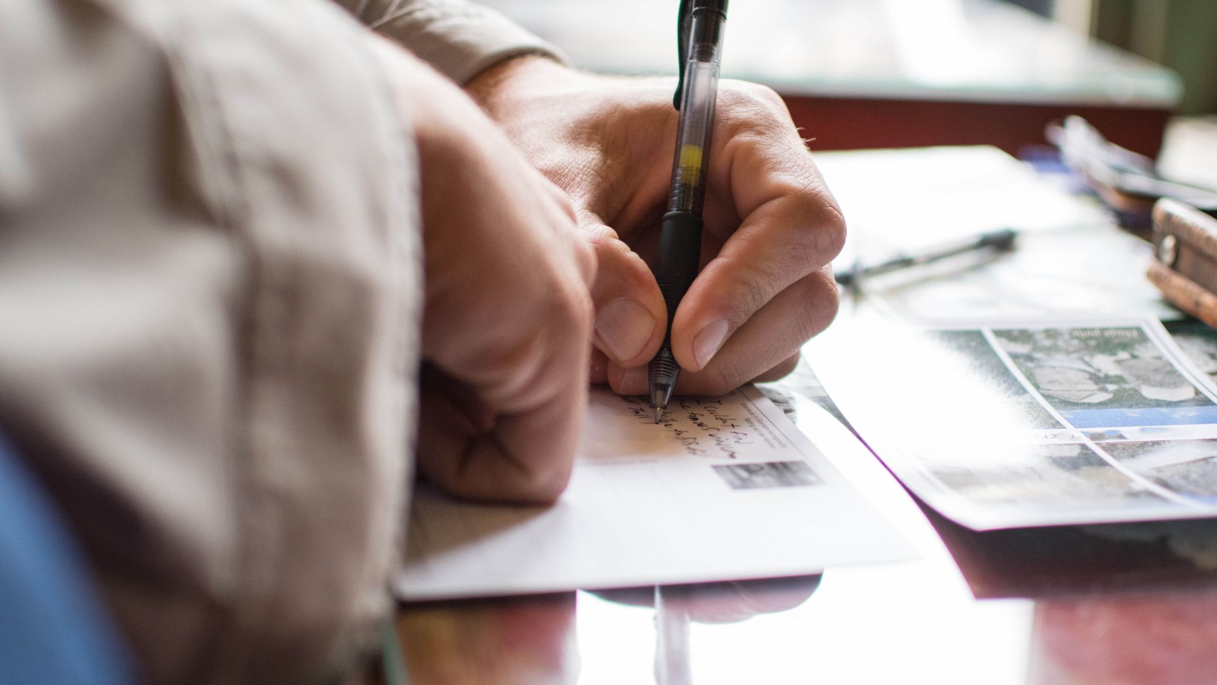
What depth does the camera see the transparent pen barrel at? About 36.6 centimetres.
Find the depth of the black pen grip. About 35.4 centimetres.
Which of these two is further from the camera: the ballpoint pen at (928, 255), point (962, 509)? The ballpoint pen at (928, 255).
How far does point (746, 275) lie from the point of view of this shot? About 34.5 centimetres.
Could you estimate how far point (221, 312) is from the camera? About 19.7 centimetres.
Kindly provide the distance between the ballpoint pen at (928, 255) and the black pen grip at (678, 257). About 17.2 centimetres.
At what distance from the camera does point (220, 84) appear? About 20.3 centimetres.
